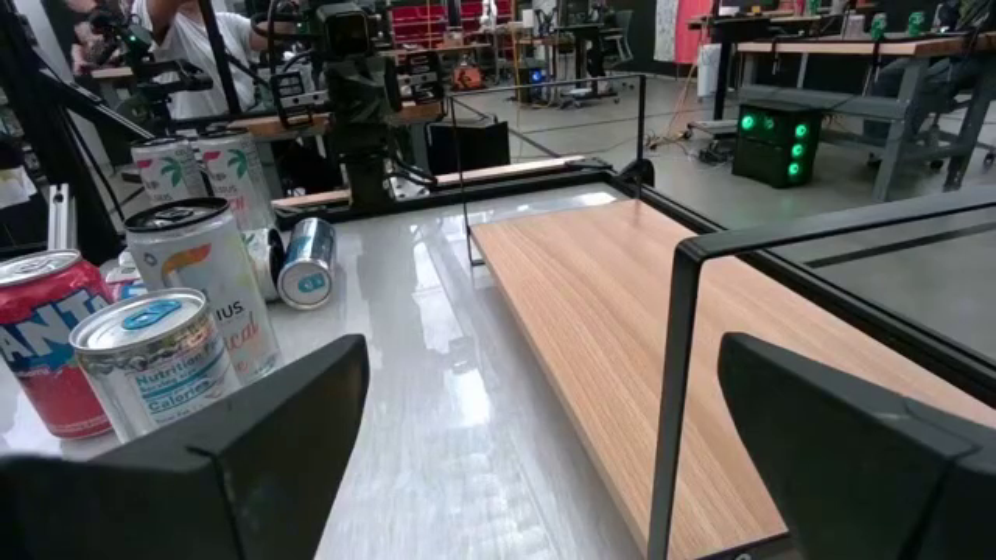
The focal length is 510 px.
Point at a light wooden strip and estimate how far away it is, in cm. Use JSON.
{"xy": [579, 262], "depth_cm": 44.0}
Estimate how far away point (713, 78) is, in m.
4.415
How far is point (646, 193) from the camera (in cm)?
70.1
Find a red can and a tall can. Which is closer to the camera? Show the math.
Red can: at (53, 290), depth ≈ 31.4 cm
Tall can: at (147, 343), depth ≈ 20.8 cm
Compare the depths: 20.8 < 31.4
Answer: tall can
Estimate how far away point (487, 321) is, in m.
0.450
